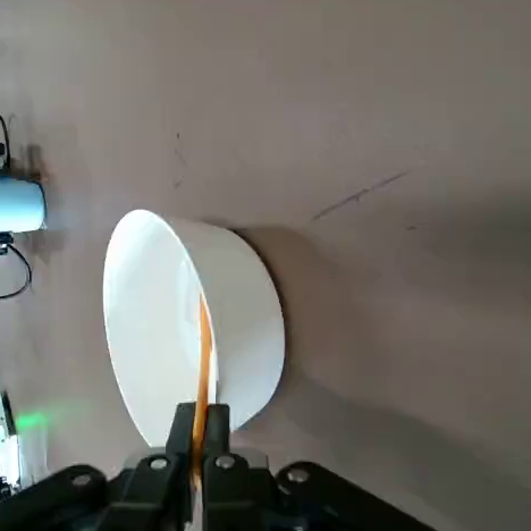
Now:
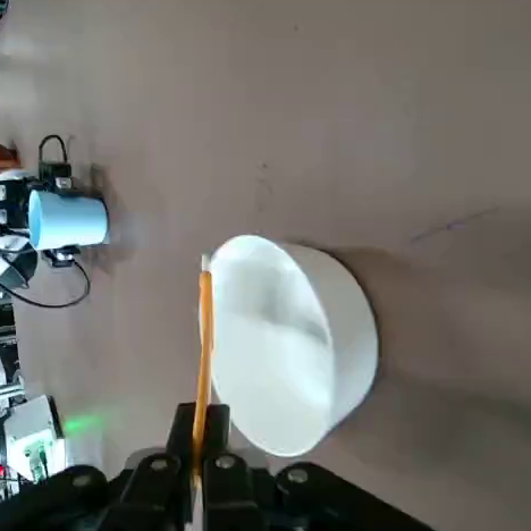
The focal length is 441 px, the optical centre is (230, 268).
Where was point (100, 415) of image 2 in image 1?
[45, 412]
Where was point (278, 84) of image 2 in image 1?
[191, 43]
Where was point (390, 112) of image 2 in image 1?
[297, 68]
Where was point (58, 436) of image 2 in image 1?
[10, 432]
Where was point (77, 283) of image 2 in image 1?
[20, 272]
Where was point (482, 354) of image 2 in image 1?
[389, 347]
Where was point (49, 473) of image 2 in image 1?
[0, 472]
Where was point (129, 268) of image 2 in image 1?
[65, 255]
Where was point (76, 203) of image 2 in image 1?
[7, 185]
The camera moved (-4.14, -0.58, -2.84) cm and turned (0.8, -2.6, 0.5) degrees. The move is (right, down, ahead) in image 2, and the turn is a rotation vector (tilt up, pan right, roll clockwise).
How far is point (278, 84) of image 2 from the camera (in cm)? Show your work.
Match in image 1: (191, 43)
Lens distortion: small
With the camera's turn undone = (191, 43) rotated by (-0.8, 2.6, -0.5) degrees = (209, 52)
Shift in x = 209 − 278 = -69 px
Pixels from centre = 209 − 230 = -21 px
Depth = (focal length × move right − pixels from centre × move ahead) ÷ shift = (441 × (-4.14) − (-21) × (-2.84)) ÷ (-69) = (-1825.74 − 59.64) ÷ (-69) = -1885.38 ÷ (-69) = 27.3 cm
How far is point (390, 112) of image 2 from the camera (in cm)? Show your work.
Match in image 1: (297, 68)
Lens distortion: small
With the camera's turn undone = (297, 68) rotated by (-0.8, 2.6, -0.5) degrees = (315, 73)
Shift in x = 315 − 390 = -75 px
Pixels from centre = 315 − 230 = 85 px
Depth = (focal length × move right − pixels from centre × move ahead) ÷ shift = (441 × (-4.14) − 85 × (-2.84)) ÷ (-75) = (-1825.74 − (-241.4)) ÷ (-75) = -1584.34 ÷ (-75) = 21.1 cm
